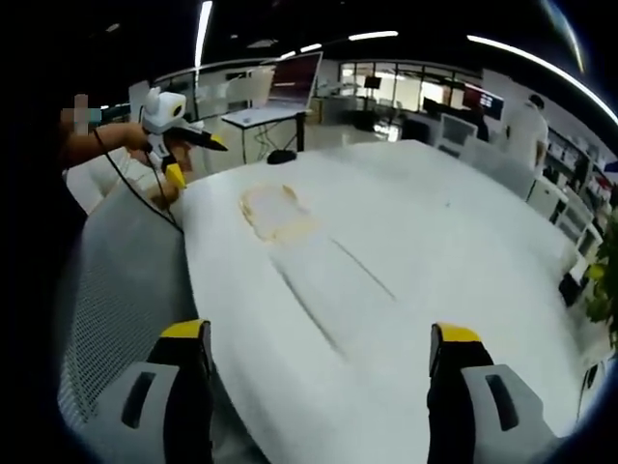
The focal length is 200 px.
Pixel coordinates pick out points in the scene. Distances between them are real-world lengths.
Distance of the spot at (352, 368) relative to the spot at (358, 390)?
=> 2.7 centimeters
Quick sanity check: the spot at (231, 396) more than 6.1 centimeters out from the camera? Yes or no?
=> Yes
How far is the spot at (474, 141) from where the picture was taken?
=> 77.1 centimeters
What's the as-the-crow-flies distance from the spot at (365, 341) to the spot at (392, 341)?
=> 3.4 centimeters
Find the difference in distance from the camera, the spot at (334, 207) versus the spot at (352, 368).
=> 23.3 centimeters
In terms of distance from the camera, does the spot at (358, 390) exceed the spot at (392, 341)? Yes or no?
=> No
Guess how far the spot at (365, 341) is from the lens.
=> 21.2 centimeters
